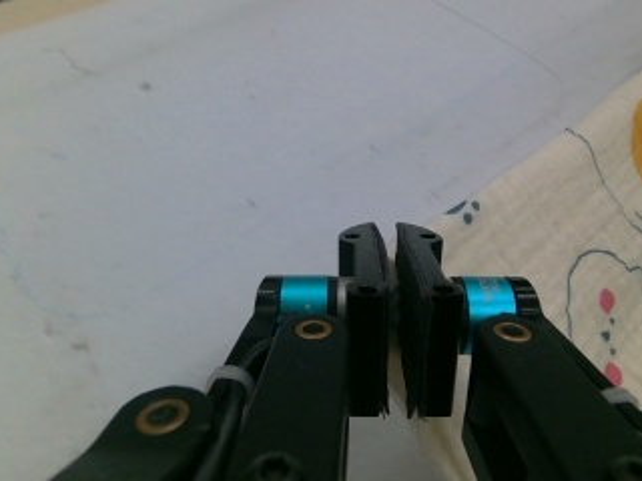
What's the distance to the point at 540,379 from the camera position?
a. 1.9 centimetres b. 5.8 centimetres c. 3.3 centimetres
b
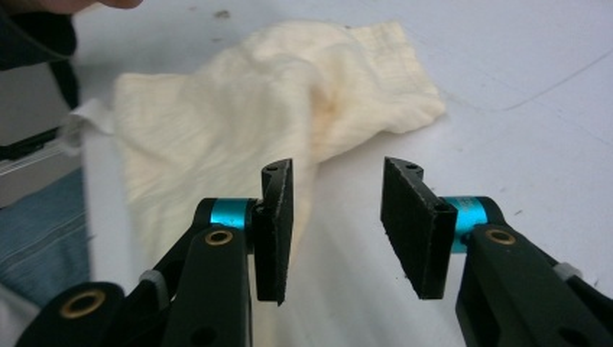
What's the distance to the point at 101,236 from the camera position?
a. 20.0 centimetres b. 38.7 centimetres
a
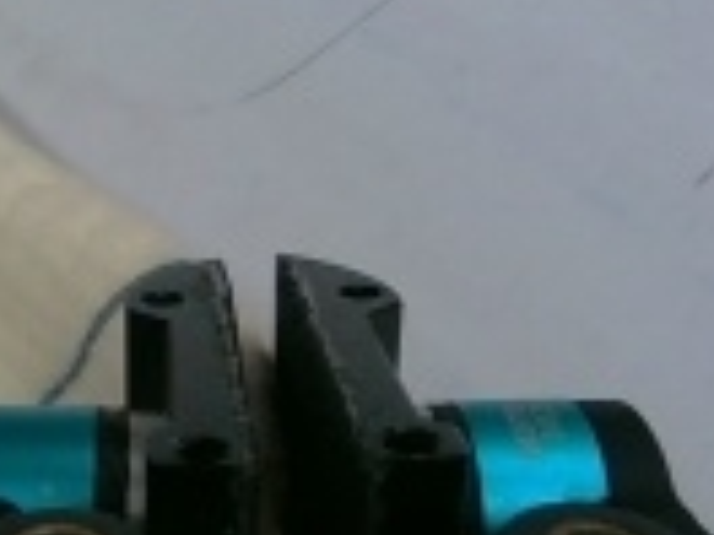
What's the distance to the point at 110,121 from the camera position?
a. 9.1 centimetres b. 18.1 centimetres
b
